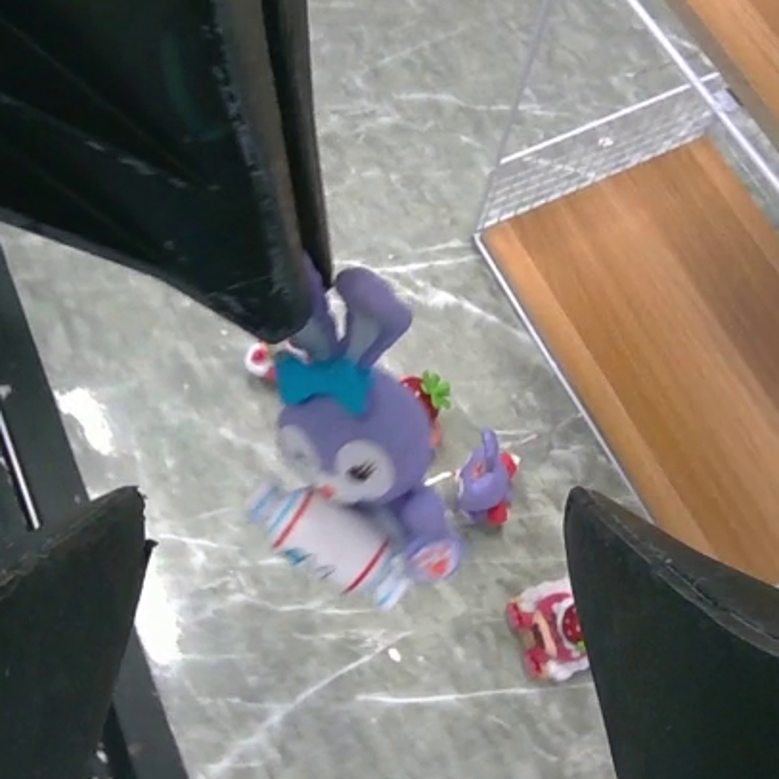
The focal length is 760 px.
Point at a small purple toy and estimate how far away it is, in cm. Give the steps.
Location: (355, 427)
Endpoints: (280, 444), (424, 412)
Size in the image = √((424 - 280)² + (444 - 412)²) = 148 px
Real size ≈ 3.3 cm
Depth = focal length × real size / size in the image = 760 × 3.3 / 148 = 16.9 cm
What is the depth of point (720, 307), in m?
0.508
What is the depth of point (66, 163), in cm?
12.5
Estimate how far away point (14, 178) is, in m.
0.123
